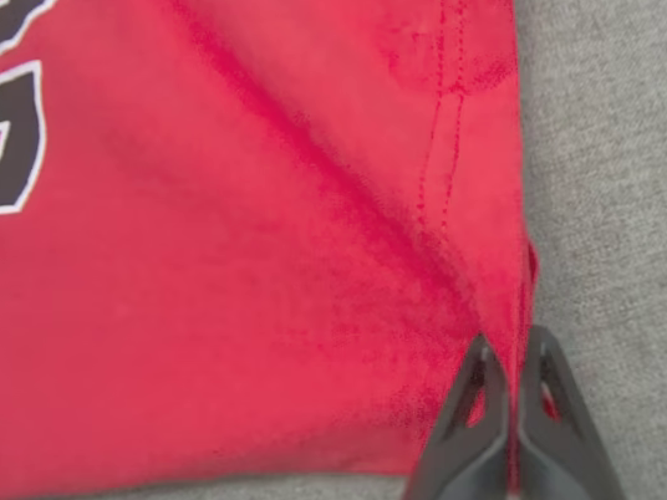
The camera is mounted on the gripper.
Checking: how far is pixel (539, 233) from my camera right now? Use m. Format: JSON
=> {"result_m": 0.119}
Which is at a greater distance from the camera, pixel (253, 204) or pixel (454, 265)? Format: JSON
=> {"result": "pixel (253, 204)"}
Kindly provide the distance between pixel (253, 204) and pixel (85, 35). Use m. Format: JSON
=> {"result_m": 0.081}
Is distance camera to pixel (235, 336) smaller than 0.06 m? Format: JSON
=> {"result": false}
